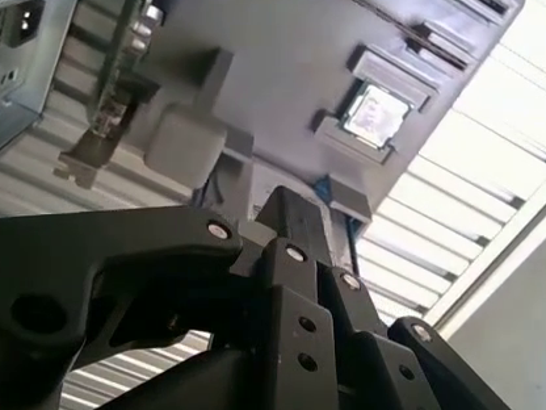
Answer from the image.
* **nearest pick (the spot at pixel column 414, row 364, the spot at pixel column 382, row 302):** the spot at pixel column 414, row 364
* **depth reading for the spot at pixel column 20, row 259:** 7.7cm
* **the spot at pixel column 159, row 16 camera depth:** 25.8cm
